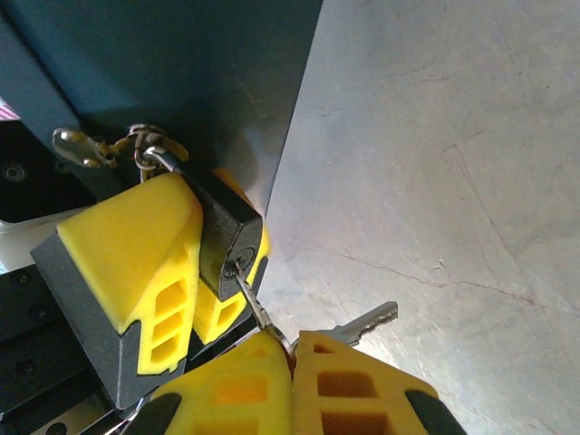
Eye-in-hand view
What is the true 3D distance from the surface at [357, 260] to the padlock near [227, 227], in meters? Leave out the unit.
0.123
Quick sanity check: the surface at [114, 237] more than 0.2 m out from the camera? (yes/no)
No.
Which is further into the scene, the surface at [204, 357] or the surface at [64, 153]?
surface at [204, 357]
